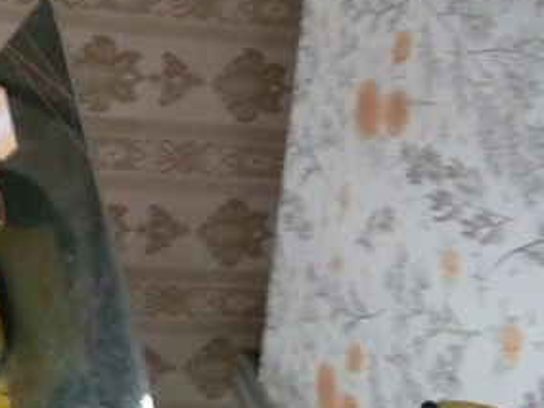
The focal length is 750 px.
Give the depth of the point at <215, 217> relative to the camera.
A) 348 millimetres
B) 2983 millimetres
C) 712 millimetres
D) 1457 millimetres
C)
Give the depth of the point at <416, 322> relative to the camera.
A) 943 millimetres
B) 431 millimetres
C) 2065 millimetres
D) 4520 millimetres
B)
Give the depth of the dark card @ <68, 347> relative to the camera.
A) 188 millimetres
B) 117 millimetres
B)
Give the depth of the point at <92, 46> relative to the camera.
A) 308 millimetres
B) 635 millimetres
B)
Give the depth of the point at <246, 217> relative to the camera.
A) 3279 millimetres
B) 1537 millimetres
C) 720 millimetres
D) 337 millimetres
C)
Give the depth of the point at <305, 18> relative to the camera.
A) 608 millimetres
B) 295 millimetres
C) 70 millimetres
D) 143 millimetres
A)
